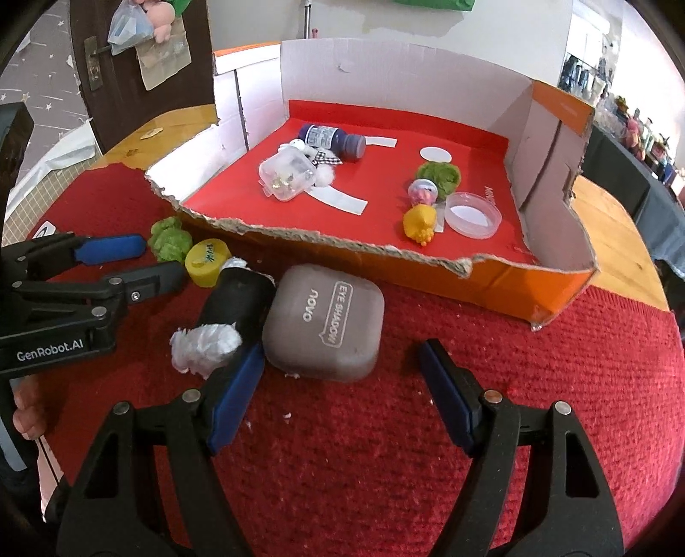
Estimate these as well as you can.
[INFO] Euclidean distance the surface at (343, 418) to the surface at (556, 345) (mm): 128
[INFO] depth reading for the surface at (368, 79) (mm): 223
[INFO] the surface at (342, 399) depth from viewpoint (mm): 106
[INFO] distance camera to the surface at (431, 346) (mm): 105
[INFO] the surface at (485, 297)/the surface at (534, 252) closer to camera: surface at (485, 297)
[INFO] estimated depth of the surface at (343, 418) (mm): 101
